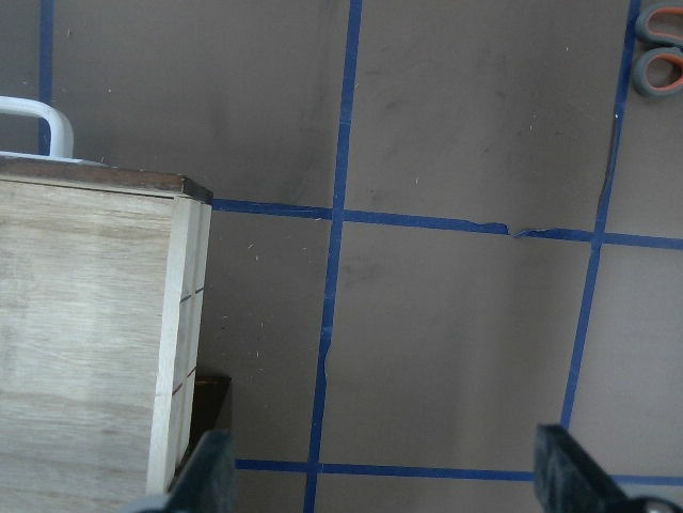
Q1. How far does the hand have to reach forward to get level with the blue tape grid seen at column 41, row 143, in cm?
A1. 25.5

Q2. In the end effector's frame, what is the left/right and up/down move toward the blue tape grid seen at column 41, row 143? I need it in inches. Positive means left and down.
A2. (10.3, -4.9)

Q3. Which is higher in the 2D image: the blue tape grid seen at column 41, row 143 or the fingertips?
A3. the blue tape grid seen at column 41, row 143

